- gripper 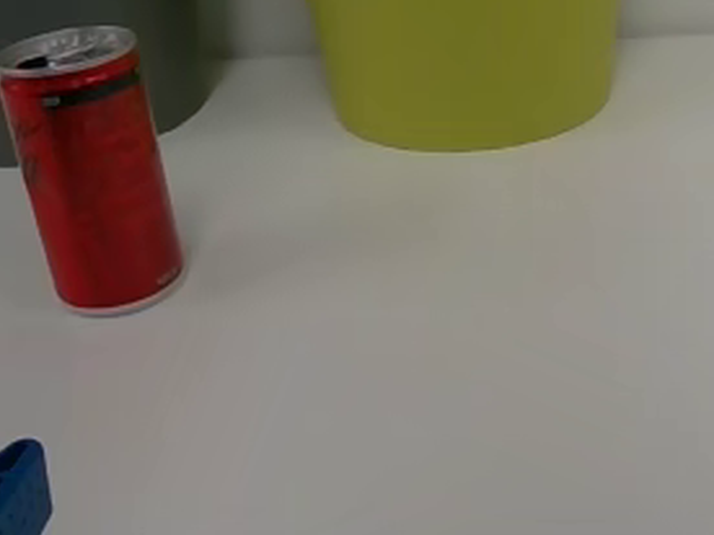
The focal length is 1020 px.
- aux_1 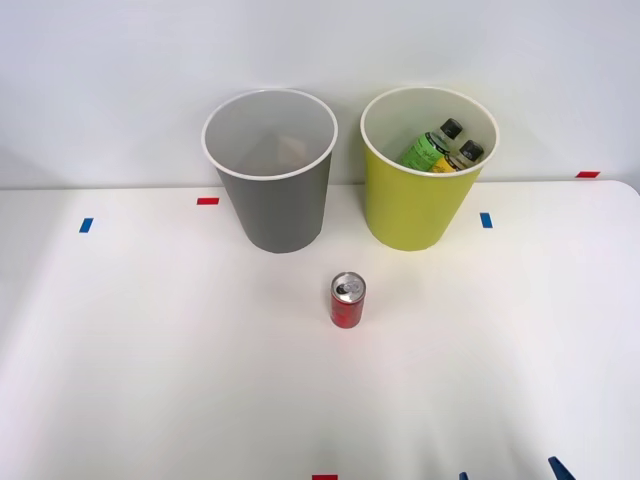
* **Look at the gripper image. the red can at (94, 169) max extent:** 110 mm
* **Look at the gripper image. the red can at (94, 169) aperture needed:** 50 mm
